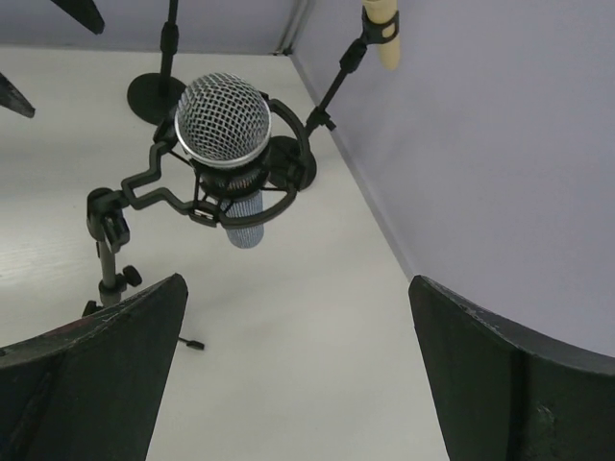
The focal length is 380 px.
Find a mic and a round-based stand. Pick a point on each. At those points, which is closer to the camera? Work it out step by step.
Mic: at (223, 115), depth ≈ 19.7 cm
Round-based stand: at (150, 106), depth ≈ 61.5 cm
Comparison: 19.7 < 61.5
Closer to the camera: mic
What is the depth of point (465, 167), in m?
0.590
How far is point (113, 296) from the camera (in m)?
0.341
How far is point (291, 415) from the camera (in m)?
0.502
